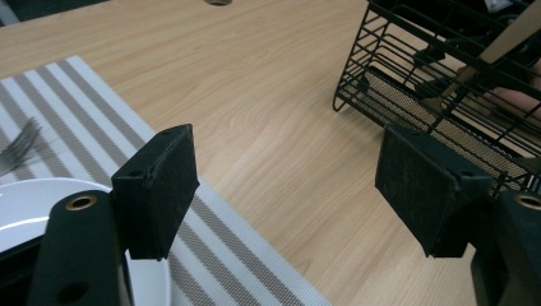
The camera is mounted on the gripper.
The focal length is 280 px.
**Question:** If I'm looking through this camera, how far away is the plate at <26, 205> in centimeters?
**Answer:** Around 21.5cm.

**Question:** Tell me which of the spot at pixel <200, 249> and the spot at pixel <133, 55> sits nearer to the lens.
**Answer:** The spot at pixel <200, 249>.

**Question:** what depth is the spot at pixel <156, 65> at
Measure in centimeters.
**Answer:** Around 35.1cm.

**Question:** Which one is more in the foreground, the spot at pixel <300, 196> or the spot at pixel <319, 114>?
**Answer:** The spot at pixel <300, 196>.

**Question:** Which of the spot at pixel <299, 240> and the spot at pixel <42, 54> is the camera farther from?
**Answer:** The spot at pixel <42, 54>.

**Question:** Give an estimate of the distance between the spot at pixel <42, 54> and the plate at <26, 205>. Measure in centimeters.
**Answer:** Around 22.5cm.

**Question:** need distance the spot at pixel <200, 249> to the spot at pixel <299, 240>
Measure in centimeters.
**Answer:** Around 8.2cm.

